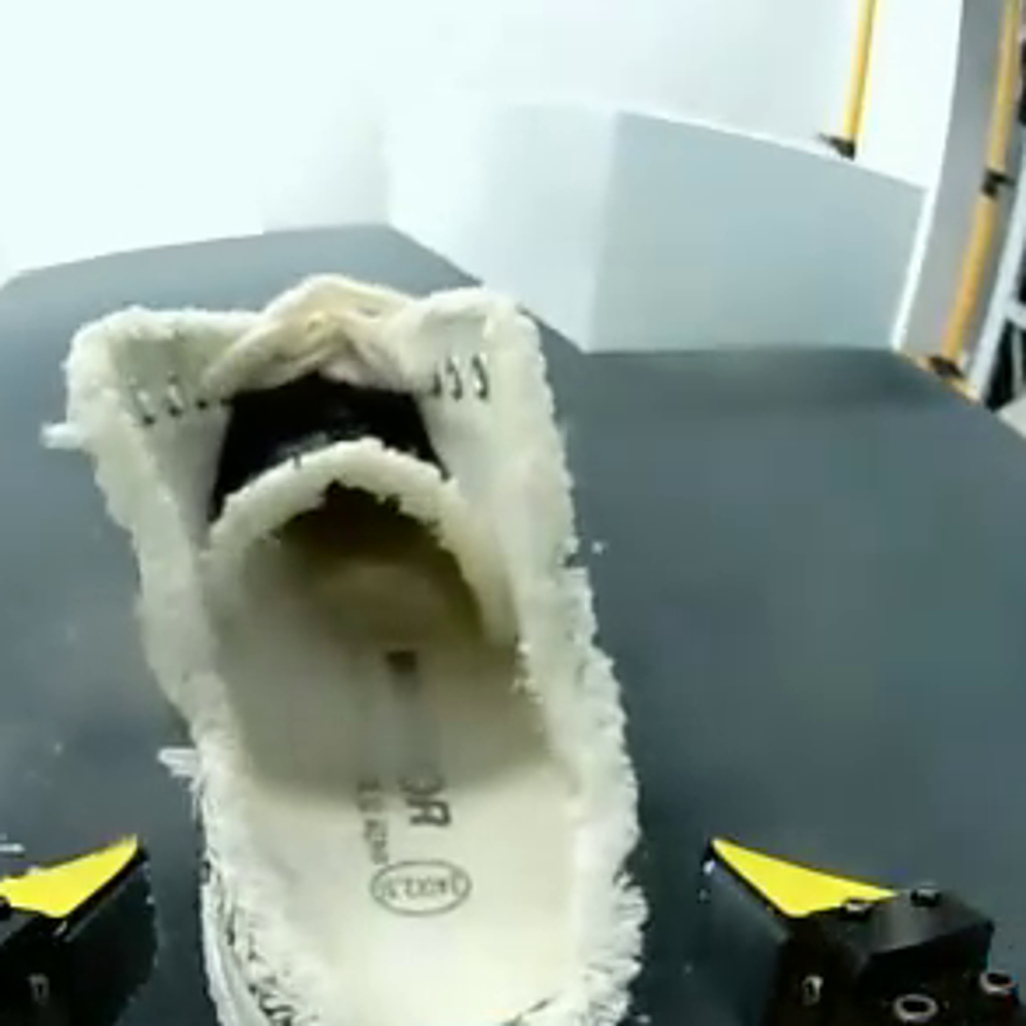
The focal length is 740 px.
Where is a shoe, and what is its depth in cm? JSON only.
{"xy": [334, 477], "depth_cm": 13.5}
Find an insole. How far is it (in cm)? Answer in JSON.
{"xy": [411, 800], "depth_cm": 14.2}
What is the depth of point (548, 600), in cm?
12.3
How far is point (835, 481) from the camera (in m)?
0.303
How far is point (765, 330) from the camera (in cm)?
43.1
